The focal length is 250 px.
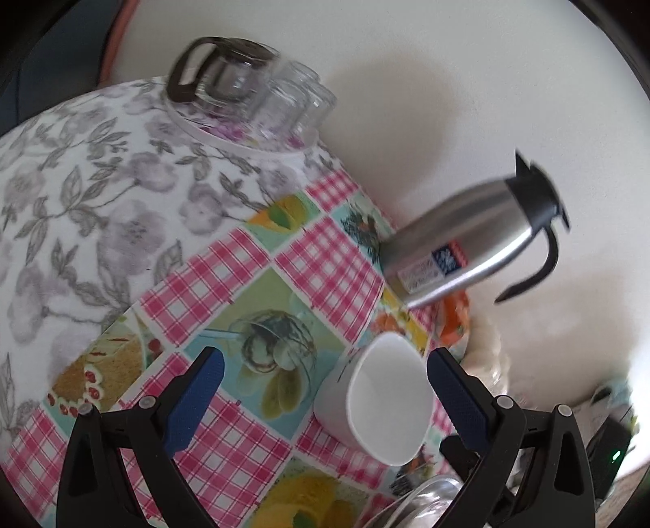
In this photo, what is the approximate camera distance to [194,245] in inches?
7.81

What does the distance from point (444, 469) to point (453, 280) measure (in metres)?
0.29

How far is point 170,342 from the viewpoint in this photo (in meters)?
0.15

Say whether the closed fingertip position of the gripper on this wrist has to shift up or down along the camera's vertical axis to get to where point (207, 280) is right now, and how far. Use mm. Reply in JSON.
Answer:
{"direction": "up", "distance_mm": 34}

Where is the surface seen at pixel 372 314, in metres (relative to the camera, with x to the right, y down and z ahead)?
(0.059, 0.043, 0.299)

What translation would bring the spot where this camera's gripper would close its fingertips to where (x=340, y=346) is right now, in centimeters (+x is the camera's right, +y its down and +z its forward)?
(1.7, 3.4, 11.9)

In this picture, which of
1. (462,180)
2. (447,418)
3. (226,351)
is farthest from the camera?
(462,180)

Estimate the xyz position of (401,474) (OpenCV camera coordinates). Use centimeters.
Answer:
(9.3, 23.3, 22.1)

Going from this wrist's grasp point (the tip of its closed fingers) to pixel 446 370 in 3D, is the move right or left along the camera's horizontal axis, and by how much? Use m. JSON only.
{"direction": "right", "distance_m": 0.050}

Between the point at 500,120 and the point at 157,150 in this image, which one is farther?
the point at 500,120

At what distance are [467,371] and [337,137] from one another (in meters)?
0.48

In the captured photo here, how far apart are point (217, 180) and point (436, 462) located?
467 mm

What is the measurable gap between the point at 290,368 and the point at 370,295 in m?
0.15

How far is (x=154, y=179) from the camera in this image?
0.19 metres

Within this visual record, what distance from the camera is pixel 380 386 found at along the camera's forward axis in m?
0.25

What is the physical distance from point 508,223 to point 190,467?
0.39 m

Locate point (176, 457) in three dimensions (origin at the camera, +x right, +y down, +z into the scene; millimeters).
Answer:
(-103, 125, 119)

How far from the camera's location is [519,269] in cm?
38.9

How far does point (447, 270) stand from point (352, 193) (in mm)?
195

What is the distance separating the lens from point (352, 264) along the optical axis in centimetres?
31.6

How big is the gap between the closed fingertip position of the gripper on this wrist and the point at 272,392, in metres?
0.09

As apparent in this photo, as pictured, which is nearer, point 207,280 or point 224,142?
point 207,280

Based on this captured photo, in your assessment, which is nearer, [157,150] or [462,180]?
[157,150]

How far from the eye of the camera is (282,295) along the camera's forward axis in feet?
0.77

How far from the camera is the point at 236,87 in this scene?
0.25 meters

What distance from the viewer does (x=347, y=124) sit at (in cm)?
39.5

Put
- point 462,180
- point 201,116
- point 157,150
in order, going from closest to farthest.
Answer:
point 157,150, point 201,116, point 462,180
